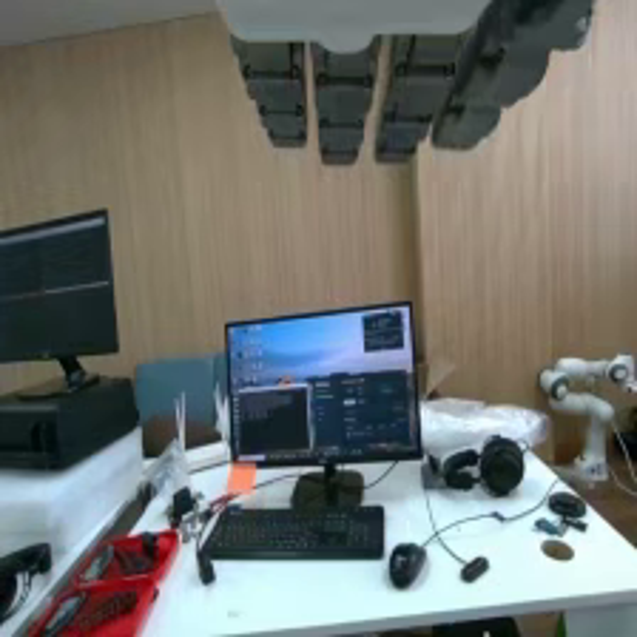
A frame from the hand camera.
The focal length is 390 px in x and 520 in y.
Compute the depth of the white desk at (271, 575) in camera coordinates. Answer in a sentence. It's roughly 849 mm from the lens.
Compute the depth of the point at (328, 368) in camera coordinates. Answer in a sentence. It's roughly 1094 mm from the lens.
Compute the depth of the monitor at (322, 356) in camera coordinates. Answer in a sentence. It's roughly 1098 mm from the lens.
